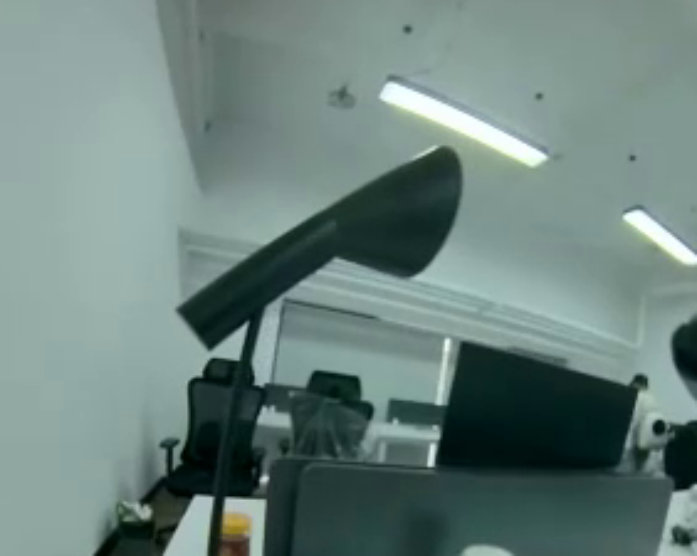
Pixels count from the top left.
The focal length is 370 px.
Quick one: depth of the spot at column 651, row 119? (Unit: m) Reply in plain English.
Looking through the camera, the spot at column 651, row 119 is about 2.619 m away.
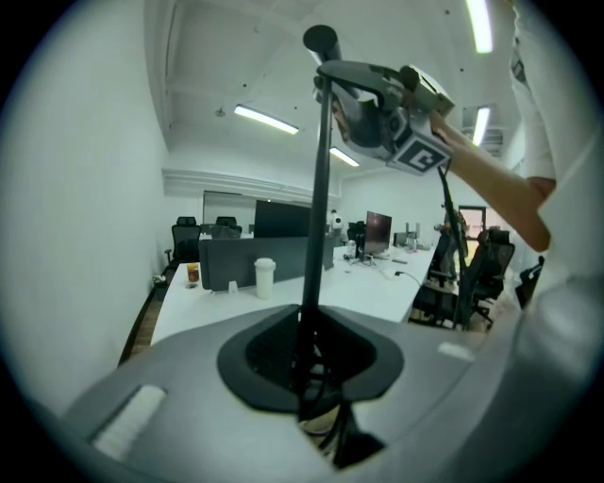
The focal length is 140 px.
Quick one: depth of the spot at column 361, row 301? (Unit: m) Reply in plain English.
Looking through the camera, the spot at column 361, row 301 is about 0.641 m away.
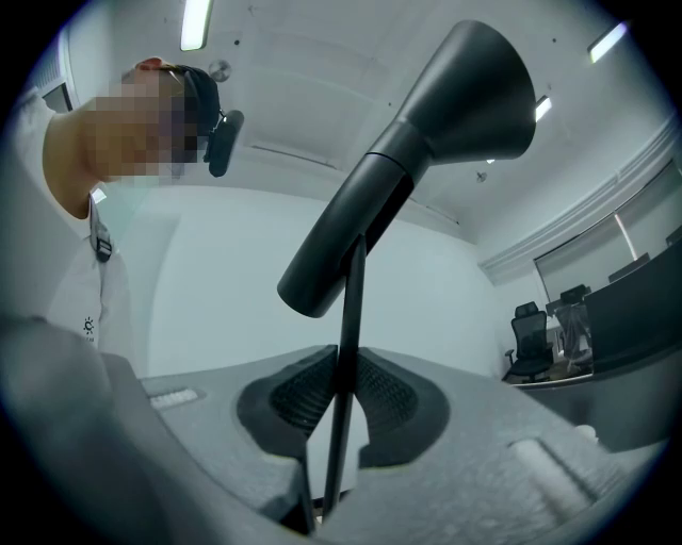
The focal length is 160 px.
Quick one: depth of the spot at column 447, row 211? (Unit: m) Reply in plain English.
Looking through the camera, the spot at column 447, row 211 is about 3.142 m away.
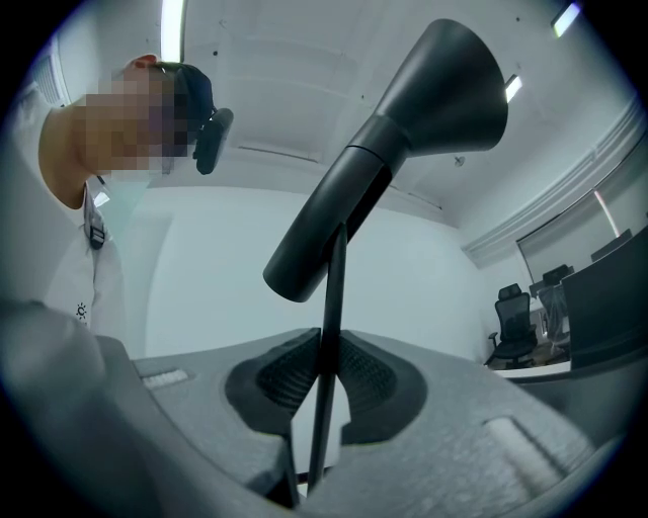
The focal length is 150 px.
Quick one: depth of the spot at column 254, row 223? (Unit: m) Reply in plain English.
Looking through the camera, the spot at column 254, row 223 is about 1.323 m away.
